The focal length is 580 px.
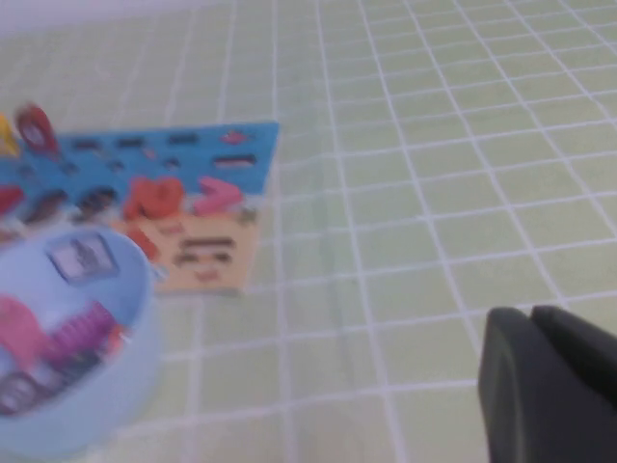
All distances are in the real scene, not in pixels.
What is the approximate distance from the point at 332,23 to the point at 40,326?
0.42 metres

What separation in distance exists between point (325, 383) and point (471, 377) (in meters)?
0.07

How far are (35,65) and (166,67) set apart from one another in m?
0.16

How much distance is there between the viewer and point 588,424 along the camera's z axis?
2.81 inches

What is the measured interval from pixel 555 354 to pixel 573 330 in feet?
0.04

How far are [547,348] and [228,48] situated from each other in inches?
21.50

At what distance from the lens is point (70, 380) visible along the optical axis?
292 millimetres

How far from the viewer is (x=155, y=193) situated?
0.40 metres

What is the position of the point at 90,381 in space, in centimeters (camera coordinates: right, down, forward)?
(-8.9, 6.1, 24.9)

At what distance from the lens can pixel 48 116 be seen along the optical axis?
535 millimetres

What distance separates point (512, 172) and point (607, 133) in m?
0.07

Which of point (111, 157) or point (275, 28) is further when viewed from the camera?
point (275, 28)

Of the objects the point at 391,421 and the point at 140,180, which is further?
the point at 140,180

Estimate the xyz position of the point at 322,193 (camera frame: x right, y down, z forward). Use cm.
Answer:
(1.5, -3.0, 39.0)

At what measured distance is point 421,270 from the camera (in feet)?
1.06

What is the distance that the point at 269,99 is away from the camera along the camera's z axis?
1.630 ft

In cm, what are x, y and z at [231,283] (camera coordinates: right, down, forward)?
(-4.0, 2.6, 33.5)

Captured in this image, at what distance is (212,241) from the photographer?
1.198ft

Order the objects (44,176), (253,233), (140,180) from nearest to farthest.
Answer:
(253,233)
(140,180)
(44,176)

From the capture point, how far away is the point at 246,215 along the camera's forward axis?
0.38 meters

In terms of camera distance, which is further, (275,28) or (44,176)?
(275,28)

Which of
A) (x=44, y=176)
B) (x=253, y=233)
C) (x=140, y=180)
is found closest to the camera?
(x=253, y=233)

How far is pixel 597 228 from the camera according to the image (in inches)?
12.78
